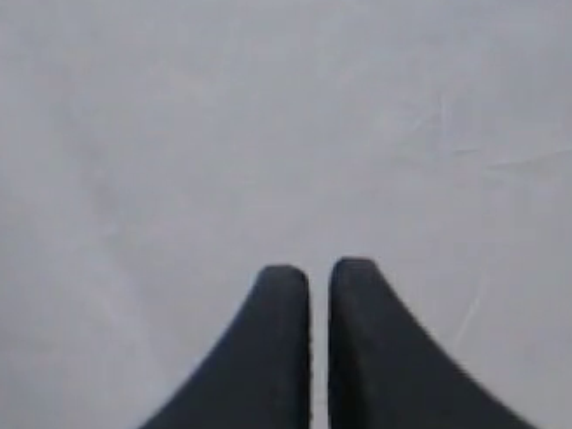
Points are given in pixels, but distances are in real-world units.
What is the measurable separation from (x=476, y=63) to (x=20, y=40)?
39.1 centimetres

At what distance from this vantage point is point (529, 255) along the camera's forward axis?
2.283 ft

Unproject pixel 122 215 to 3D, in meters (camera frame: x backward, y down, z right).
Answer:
(-0.732, 0.000, -0.138)

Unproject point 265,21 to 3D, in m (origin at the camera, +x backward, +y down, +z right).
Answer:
(-0.714, -0.163, -0.017)

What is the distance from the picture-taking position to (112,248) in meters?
0.731

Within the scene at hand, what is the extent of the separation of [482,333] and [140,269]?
284 mm

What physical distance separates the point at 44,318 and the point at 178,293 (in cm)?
11.6

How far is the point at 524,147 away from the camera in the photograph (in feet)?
2.273

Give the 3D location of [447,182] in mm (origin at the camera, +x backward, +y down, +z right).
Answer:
(-701, -26, 131)

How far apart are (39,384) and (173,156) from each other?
0.220 metres

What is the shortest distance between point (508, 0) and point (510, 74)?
2.34 inches

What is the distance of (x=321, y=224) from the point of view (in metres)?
0.715

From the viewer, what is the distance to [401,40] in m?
0.700

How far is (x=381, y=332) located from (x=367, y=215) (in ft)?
2.024

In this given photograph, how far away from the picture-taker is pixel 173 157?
72.7 cm

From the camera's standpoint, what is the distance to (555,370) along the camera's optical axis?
69.7 centimetres

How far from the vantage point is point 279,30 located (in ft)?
2.338

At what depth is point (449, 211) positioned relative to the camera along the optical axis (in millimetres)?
701
